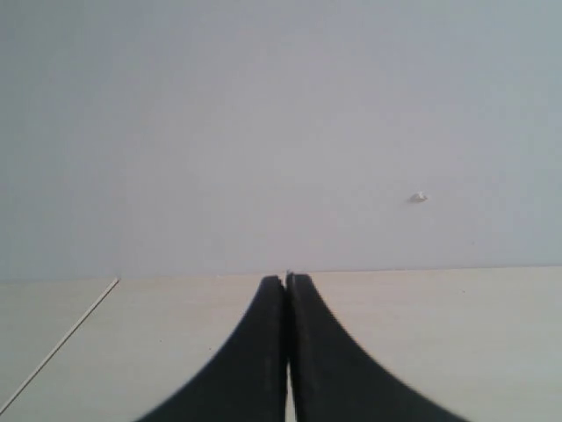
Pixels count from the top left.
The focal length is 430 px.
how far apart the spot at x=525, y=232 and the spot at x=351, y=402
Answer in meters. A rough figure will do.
0.72 m
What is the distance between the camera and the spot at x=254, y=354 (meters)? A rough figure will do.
0.08 m
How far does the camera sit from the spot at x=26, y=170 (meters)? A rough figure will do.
0.71 m
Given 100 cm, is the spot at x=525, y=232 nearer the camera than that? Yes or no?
yes
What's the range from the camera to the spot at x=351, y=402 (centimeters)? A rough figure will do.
6 cm
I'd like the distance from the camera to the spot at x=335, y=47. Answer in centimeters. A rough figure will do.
60 cm
